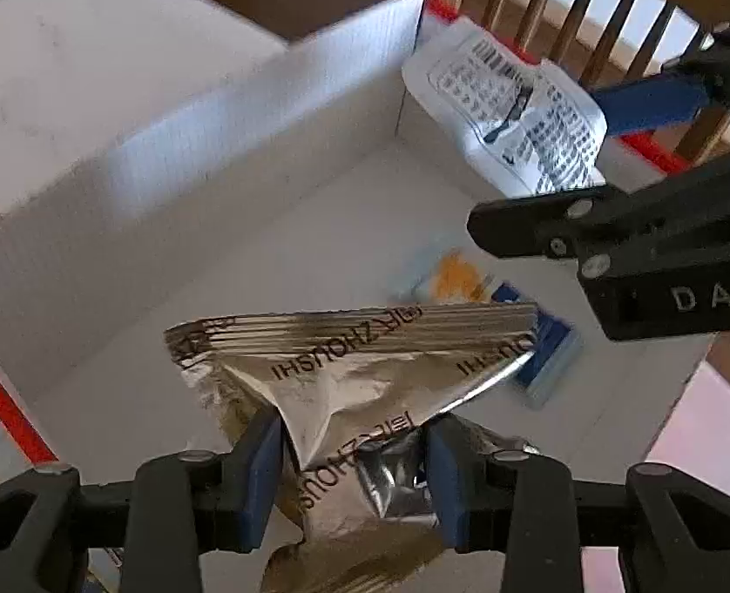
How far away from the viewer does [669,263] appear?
0.393 ft

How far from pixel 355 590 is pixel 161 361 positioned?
187mm

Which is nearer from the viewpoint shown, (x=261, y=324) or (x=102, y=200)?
(x=261, y=324)

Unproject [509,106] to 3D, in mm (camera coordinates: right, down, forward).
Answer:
(43, -56, 187)

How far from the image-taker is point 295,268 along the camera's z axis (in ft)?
1.119

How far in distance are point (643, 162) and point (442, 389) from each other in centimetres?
19.2

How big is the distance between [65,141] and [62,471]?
13.01 inches

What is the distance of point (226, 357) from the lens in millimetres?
164

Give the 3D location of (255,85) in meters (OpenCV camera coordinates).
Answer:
(-0.047, -0.091, 0.271)

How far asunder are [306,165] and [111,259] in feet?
0.401

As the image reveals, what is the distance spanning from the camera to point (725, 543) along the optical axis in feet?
0.259

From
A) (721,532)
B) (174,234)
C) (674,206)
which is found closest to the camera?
(721,532)

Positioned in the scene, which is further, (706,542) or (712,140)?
(712,140)

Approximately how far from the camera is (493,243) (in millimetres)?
189

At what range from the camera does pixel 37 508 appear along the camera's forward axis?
0.081m

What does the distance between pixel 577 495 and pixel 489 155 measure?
0.370 ft

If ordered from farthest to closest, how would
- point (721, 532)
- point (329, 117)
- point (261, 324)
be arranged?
point (329, 117), point (261, 324), point (721, 532)

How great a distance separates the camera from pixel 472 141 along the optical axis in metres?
0.180

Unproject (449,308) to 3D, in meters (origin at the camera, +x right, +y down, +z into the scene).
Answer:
(0.021, 0.003, 0.162)

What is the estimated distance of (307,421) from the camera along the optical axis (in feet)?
0.496

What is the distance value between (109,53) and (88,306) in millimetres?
239

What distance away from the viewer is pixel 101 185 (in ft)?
0.767
